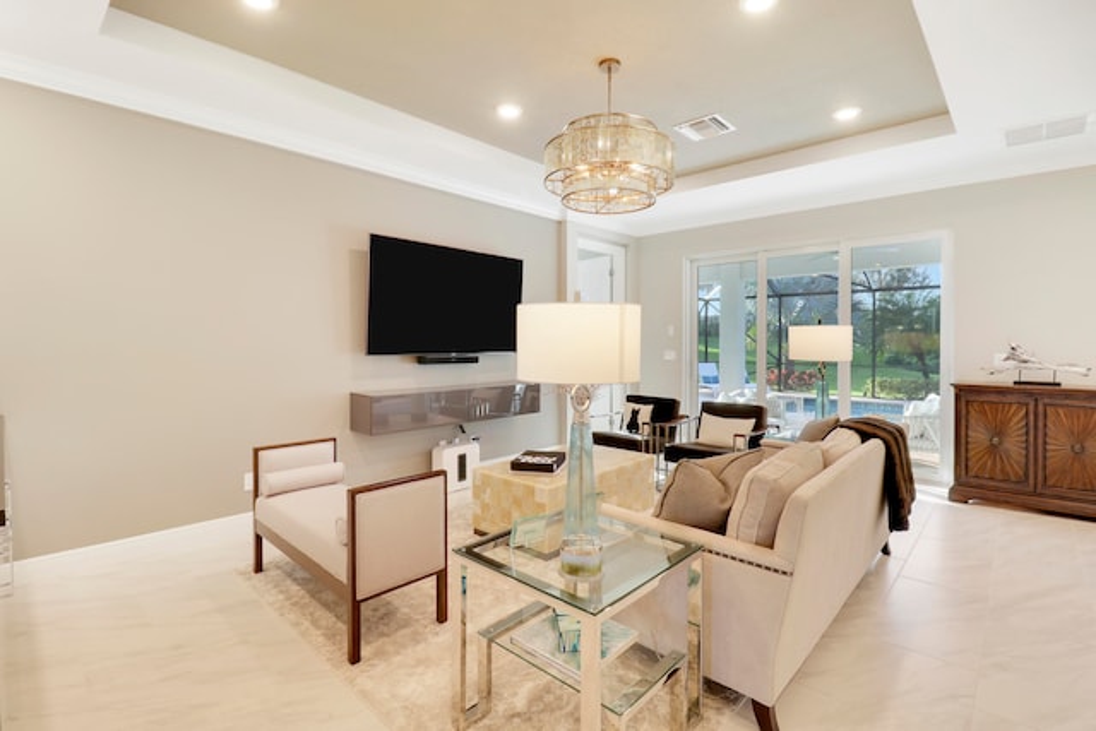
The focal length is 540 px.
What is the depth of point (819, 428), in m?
3.113
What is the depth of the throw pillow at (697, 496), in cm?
204.1
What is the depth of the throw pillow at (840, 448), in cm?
252.1
